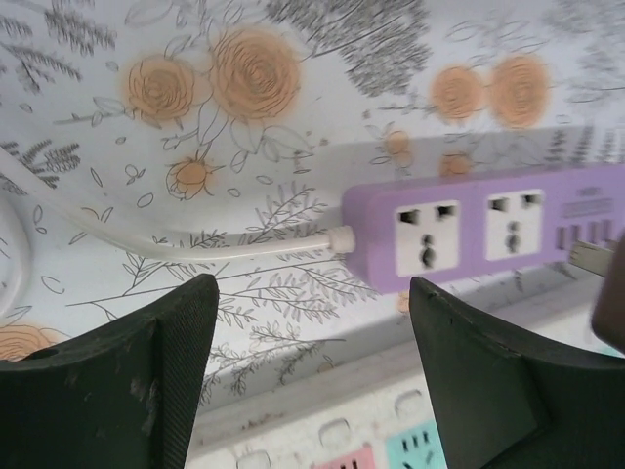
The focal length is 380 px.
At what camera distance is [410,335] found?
0.744ft

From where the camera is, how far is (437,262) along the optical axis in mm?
185

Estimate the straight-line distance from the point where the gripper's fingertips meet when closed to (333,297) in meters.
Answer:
0.062

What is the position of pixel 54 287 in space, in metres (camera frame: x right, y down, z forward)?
(-0.114, 0.024, 0.170)

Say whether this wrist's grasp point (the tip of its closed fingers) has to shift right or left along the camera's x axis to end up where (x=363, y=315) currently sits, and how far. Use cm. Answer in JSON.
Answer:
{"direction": "right", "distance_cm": 3.0}

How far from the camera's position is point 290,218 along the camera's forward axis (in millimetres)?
193

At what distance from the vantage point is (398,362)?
0.205 meters

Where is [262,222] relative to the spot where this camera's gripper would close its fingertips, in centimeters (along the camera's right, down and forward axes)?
(-2.4, -2.5, 4.0)

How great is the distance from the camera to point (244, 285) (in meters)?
0.193

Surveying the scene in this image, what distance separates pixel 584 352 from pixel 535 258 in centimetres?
14.0

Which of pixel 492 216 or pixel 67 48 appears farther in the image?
pixel 492 216

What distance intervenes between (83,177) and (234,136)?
2.67 inches

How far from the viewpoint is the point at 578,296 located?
0.231m

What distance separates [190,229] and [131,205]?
28 millimetres

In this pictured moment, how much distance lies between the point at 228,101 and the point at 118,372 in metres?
0.133

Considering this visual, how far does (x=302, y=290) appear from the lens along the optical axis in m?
0.202

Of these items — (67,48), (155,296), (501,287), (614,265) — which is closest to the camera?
(614,265)

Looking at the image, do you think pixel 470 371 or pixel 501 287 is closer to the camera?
pixel 470 371

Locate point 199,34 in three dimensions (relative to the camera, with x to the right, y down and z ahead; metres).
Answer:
(-0.047, -0.087, 0.165)

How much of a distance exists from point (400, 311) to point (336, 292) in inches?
1.67

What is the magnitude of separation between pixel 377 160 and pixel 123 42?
0.127 metres

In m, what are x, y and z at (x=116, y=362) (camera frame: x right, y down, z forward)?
(-0.037, 0.025, 0.074)

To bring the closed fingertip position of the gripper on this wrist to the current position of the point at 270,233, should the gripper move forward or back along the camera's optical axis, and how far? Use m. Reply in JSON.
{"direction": "forward", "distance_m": 0.042}

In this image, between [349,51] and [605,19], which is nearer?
[349,51]

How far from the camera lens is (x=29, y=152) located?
0.515ft

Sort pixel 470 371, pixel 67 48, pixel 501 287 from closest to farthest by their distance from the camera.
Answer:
1. pixel 470 371
2. pixel 67 48
3. pixel 501 287

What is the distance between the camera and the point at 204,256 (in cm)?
18.4
